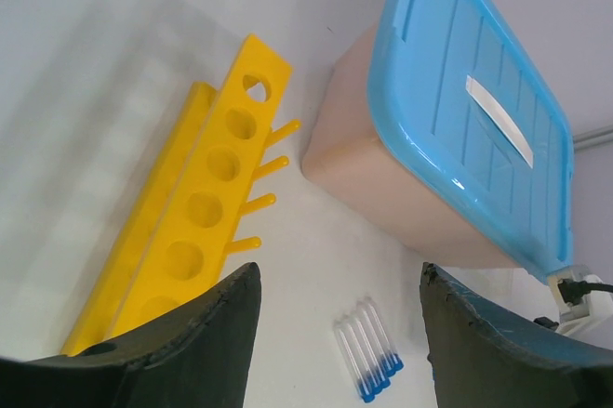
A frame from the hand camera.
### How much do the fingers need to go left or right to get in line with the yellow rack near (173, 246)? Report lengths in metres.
left: 0.090 metres

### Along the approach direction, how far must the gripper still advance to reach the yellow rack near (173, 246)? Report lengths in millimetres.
46 millimetres

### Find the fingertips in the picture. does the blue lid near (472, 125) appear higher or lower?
higher

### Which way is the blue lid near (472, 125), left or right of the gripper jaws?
right

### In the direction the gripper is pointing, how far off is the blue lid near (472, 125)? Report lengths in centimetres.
20.6 centimetres

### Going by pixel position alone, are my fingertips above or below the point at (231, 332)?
above

